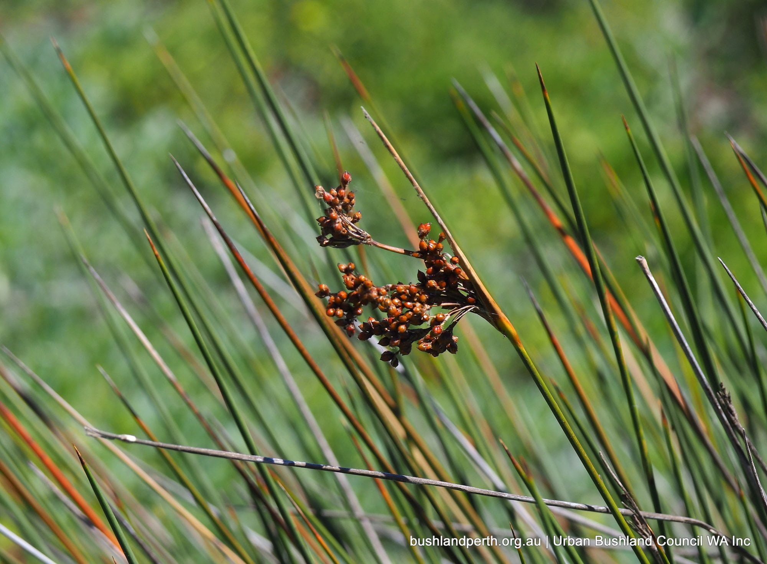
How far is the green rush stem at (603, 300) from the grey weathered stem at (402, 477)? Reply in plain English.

Roughly 8.4 cm.

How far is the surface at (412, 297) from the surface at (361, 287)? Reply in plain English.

Roughly 1.7 cm.

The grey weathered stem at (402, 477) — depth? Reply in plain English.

Close to 31.3 cm.

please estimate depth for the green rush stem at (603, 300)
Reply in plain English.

30.1 cm, roughly.

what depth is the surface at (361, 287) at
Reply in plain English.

30.3 cm.

